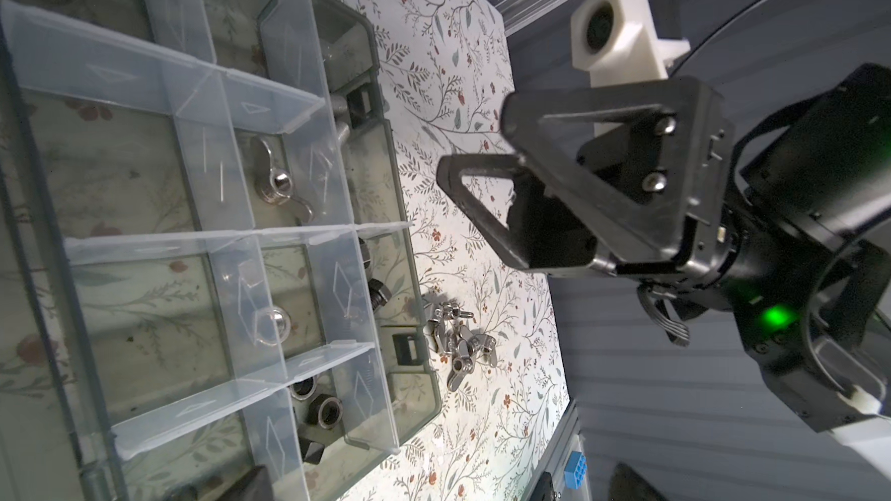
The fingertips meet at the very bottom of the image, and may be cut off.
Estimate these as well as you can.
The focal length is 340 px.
forward distance from fingertips along the gripper's pointing direction to the wing nut at (278, 184): 7 in
Tool tip up/down in camera frame to the wing nut at (278, 184): up
